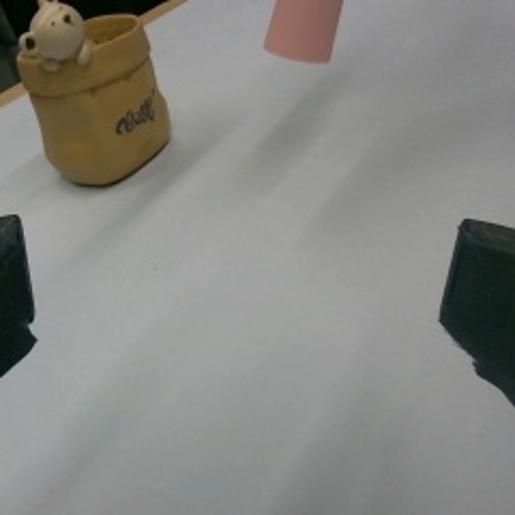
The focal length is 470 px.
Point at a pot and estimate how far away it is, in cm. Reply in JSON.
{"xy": [99, 101], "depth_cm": 26.1}
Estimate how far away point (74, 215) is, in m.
0.277
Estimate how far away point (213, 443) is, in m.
0.158
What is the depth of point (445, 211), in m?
0.219
